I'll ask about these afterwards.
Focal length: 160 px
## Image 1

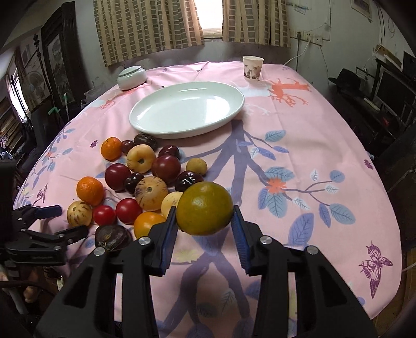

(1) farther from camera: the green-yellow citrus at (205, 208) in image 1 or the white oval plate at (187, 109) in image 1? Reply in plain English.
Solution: Seen from the camera, of the green-yellow citrus at (205, 208) in image 1 and the white oval plate at (187, 109) in image 1 the further one is the white oval plate.
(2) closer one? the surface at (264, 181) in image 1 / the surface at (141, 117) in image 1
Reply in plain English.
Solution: When the surface at (264, 181) in image 1 and the surface at (141, 117) in image 1 are compared by distance to the camera, the closer is the surface at (264, 181) in image 1.
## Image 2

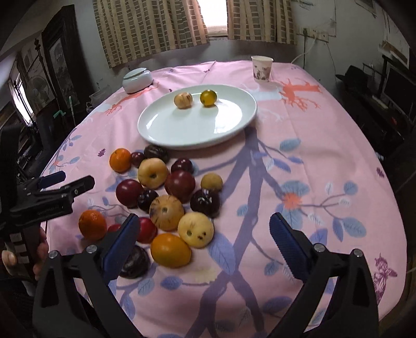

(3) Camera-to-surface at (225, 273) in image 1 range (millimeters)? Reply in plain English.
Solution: The distance between the lens and the surface at (225, 273) in image 1 is 123 mm.
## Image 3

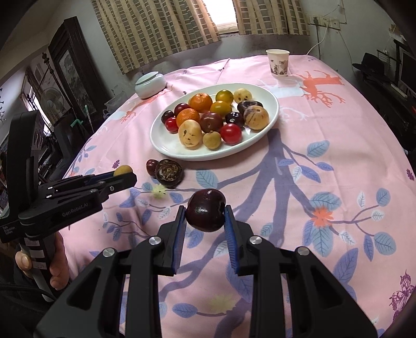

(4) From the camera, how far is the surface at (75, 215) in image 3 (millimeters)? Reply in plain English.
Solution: The distance between the lens and the surface at (75, 215) in image 3 is 92 mm.
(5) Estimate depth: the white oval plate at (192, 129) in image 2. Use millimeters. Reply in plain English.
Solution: Along the camera's viewing axis, the white oval plate at (192, 129) in image 2 is 311 mm out.
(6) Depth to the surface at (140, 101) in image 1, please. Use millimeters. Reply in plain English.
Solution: The camera sees the surface at (140, 101) in image 1 at a depth of 359 mm.
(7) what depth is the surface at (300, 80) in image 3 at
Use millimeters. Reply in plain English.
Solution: The surface at (300, 80) in image 3 is at a depth of 338 mm.
